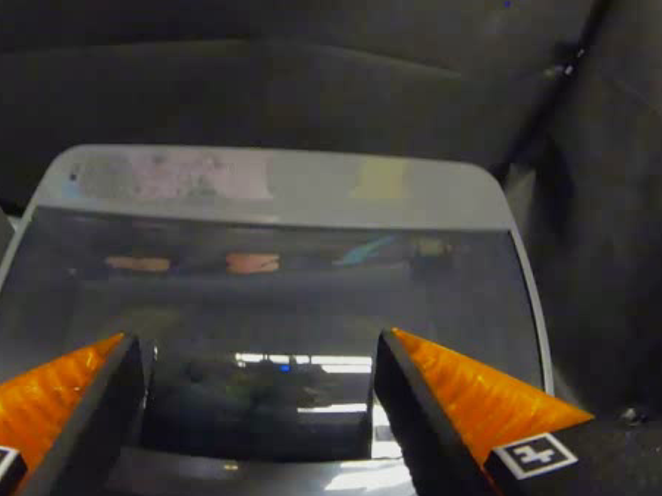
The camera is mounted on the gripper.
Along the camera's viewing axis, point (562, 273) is seventy-six centimetres out.
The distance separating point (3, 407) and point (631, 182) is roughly seventy-six centimetres.
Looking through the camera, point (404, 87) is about sixty-seven centimetres away.
